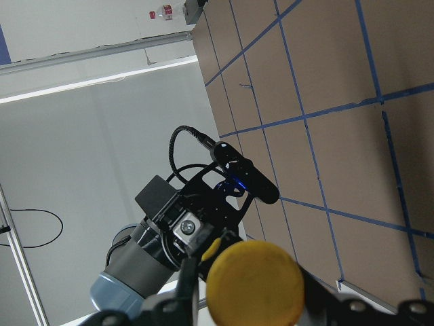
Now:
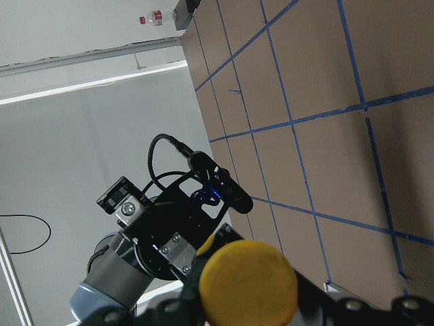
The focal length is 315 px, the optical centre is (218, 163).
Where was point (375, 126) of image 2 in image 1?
[392, 120]
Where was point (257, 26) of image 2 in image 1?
[269, 18]
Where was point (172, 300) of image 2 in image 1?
on the gripper
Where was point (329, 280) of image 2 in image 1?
[342, 277]
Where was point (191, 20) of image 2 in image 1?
[201, 14]
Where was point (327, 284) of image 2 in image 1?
[339, 281]
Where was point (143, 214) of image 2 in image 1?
moved
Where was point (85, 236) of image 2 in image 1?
[96, 230]
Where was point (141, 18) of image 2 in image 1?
[151, 13]
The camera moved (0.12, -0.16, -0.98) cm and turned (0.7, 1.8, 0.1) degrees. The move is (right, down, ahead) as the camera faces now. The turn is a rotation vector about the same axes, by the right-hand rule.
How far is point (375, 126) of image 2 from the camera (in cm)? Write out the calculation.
Same point in image 1: (392, 120)
Lens distortion: small
Without the rotation = (392, 120) rotated by (-0.7, -1.8, -0.1) degrees = (379, 124)
Parallax in x = 379 − 375 = 4 px, too small to triangulate
Estimated depth ≈ 54.7 cm
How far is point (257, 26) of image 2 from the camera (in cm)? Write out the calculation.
Same point in image 1: (269, 18)
Lens distortion: small
Without the rotation = (269, 18) rotated by (-0.7, -1.8, -0.1) degrees = (258, 23)
Parallax in y = 23 − 26 = -3 px, too small to triangulate
Estimated depth ≈ 80.7 cm
